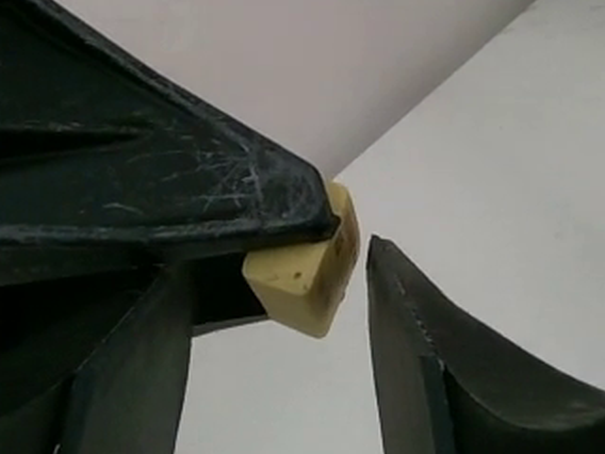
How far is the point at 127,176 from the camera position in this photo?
129 mm

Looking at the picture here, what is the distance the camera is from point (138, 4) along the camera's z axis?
0.624 meters

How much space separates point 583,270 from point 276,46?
0.349 m

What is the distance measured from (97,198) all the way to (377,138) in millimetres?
655

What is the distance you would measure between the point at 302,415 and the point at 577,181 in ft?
0.858

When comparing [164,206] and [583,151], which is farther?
[583,151]

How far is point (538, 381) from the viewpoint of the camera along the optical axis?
80mm

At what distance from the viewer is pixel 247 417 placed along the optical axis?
56.7 cm

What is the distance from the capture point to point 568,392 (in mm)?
75

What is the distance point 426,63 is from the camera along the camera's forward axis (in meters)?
0.762

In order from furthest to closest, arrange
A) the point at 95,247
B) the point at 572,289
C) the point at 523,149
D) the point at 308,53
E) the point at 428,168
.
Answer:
the point at 308,53
the point at 428,168
the point at 523,149
the point at 572,289
the point at 95,247

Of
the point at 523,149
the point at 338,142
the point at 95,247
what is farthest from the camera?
the point at 338,142

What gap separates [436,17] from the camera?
748 mm

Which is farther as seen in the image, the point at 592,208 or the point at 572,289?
the point at 592,208

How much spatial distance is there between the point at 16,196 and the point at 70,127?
15 mm

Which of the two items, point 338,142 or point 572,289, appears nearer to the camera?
point 572,289

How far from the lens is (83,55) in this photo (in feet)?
0.463

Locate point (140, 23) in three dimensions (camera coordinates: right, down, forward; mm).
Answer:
(-140, -176, 630)

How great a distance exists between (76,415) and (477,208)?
53.6cm

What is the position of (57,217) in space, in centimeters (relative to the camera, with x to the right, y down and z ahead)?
(-4.1, -0.2, 12.6)

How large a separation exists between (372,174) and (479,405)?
24.75 inches

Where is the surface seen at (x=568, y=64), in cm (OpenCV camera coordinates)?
(23.5, -14.4, 64.7)

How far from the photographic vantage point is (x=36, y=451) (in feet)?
0.208
